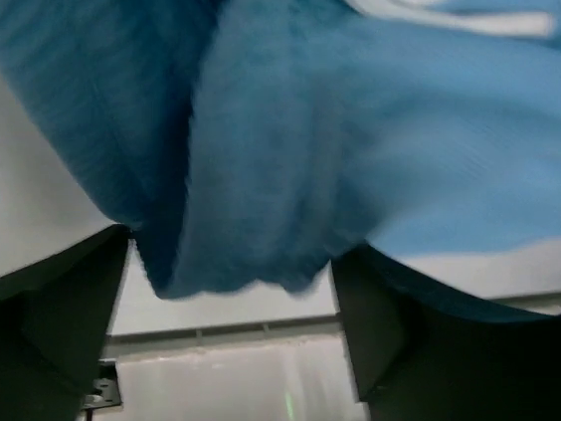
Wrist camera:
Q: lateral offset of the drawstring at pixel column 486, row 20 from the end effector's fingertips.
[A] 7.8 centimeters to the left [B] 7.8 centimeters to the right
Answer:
[B]
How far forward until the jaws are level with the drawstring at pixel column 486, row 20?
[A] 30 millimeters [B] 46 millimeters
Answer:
[A]
